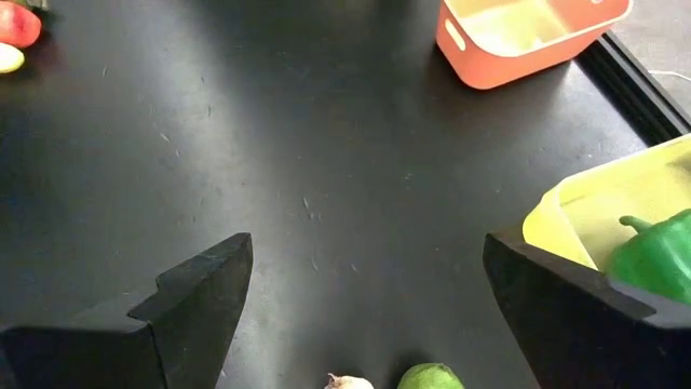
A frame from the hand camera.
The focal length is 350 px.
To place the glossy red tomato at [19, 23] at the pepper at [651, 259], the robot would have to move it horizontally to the right in the image.
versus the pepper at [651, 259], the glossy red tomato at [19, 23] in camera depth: farther
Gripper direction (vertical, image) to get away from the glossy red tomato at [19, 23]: down.
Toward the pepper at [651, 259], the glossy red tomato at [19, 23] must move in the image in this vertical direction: down.
